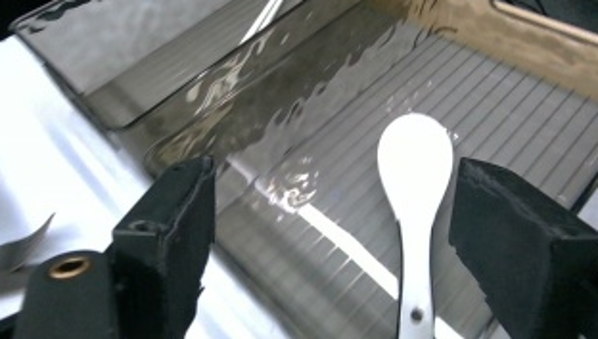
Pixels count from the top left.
1. So which is further, pixel (200, 12) or the white ceramic spoon @ (413, 211)?
pixel (200, 12)
2. Pixel (577, 307) and pixel (142, 79): how much farther off is the second one? (Unit: m)
about 0.275 m
3. Between pixel (190, 154) and pixel (219, 213), which is further from where the shot was taken?
pixel (219, 213)
